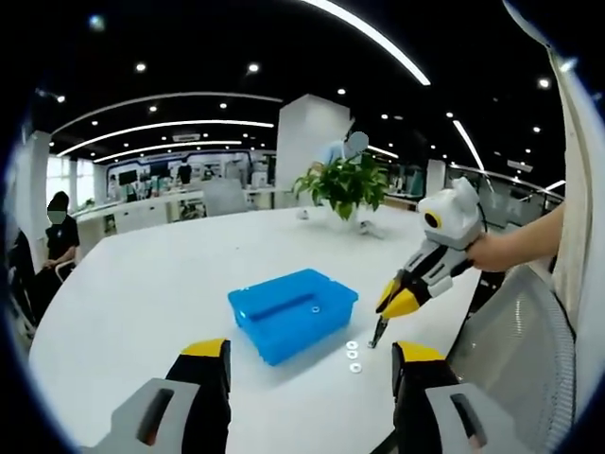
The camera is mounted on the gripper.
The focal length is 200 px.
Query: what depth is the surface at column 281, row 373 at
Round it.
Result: 8 in
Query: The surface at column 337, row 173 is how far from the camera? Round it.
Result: 30 in
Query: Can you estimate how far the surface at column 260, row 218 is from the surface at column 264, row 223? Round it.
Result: 4 in
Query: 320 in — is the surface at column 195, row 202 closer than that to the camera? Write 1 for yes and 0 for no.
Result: 1
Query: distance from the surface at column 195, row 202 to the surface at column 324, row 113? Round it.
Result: 130 in
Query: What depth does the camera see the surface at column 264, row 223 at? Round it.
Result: 36 in
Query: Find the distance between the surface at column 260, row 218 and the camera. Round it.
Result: 39 in
